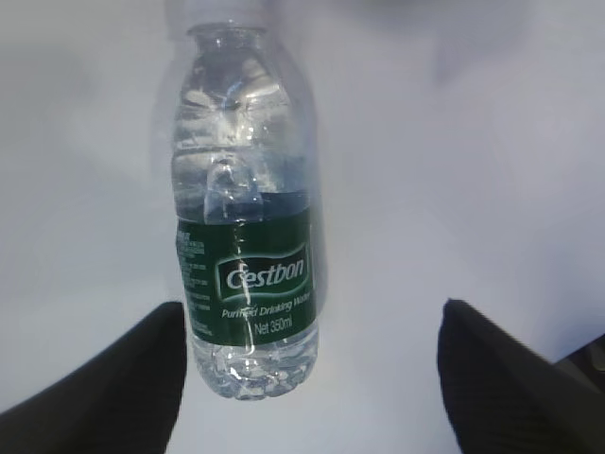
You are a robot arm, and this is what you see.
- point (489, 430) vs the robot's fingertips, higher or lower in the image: lower
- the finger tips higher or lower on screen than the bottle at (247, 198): lower
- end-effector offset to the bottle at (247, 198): left: 2.6 centimetres, up: 1.0 centimetres, forward: 7.8 centimetres
